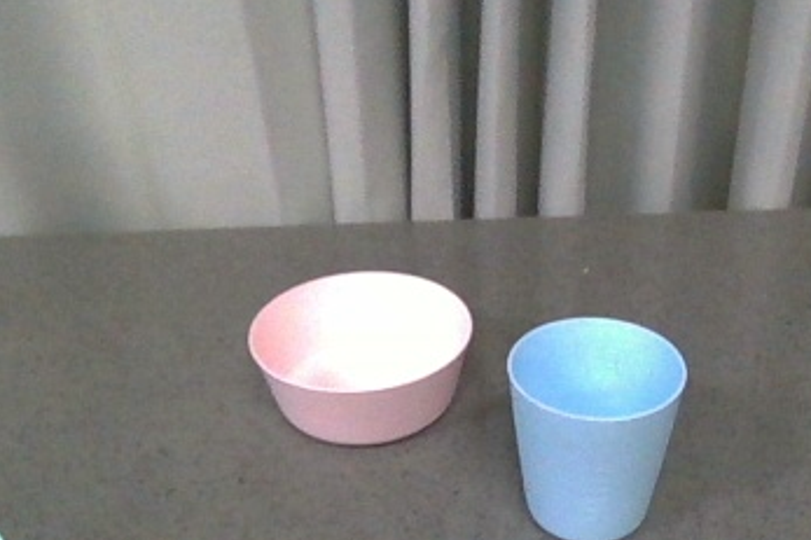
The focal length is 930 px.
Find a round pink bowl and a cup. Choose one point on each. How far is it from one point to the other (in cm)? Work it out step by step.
Round pink bowl: pixel (361, 351), depth ~ 56.0 cm
Cup: pixel (599, 384), depth ~ 44.8 cm
Difference in the image plane ~ 12.8 cm
Depth difference = 56.0 - 44.8 = 11.2 cm
Straight-line distance = sqrt(difference in the image plane**2 + depth difference**2) = sqrt(12.8**2 + 11.2**2) = 17.0 cm
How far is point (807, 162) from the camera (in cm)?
73.3
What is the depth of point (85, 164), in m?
0.717
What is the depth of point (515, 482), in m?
0.468
